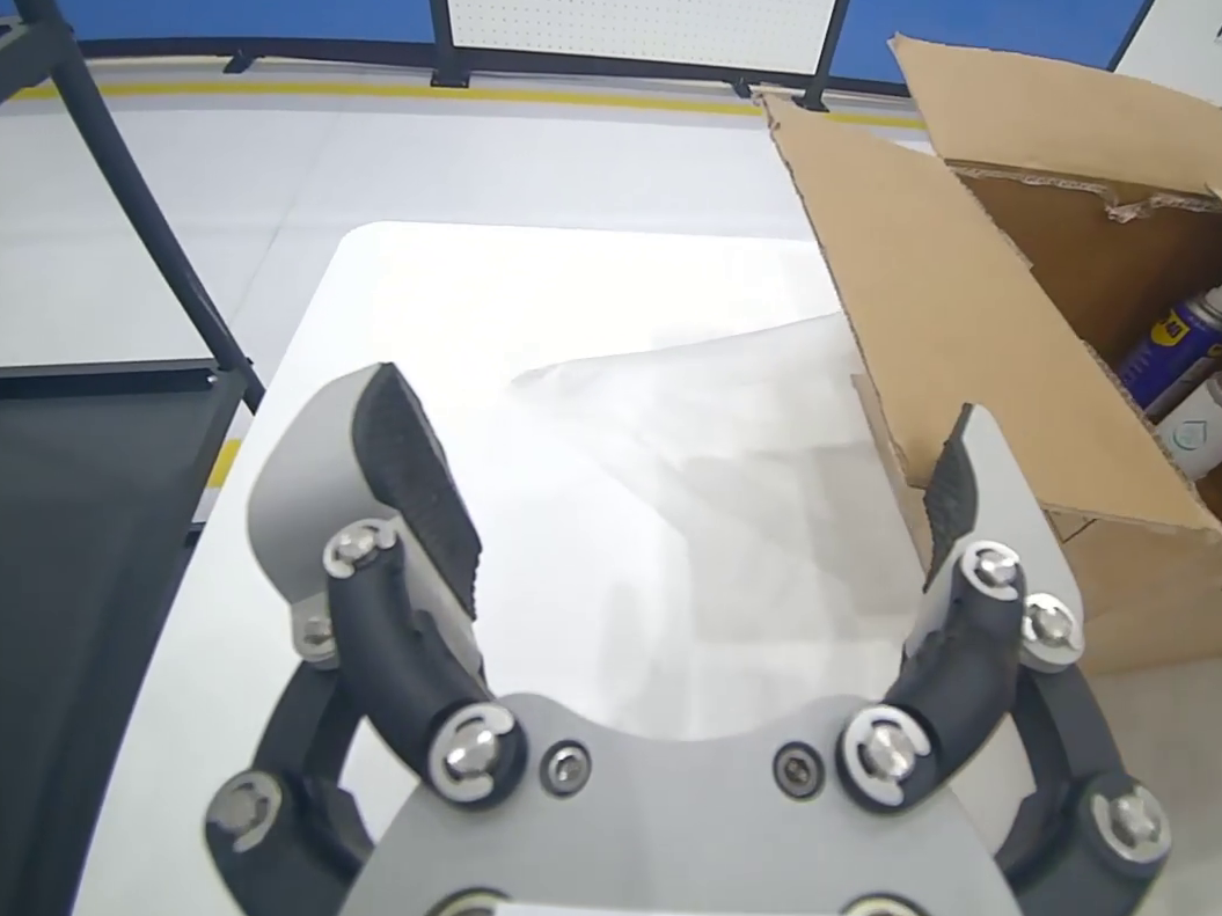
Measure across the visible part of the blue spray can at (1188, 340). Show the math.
Physical size ≈ 3.9 cm
Edge pixels: (1165, 317), (1206, 359)
Size in pixels = √((1206 - 1165)² + (359 - 317)²) = 59 px
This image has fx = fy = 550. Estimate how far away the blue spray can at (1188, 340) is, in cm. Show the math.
Distance = focal length · physical size / size in pixels = 550 · 3.9 / 59 = 36.4 cm
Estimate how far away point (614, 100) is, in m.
2.227
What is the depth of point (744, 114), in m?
2.277
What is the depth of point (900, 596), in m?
0.304
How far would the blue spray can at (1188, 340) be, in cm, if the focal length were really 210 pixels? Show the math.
Distance = focal length · physical size / size in pixels = 210 · 3.9 / 59 = 13.9 cm
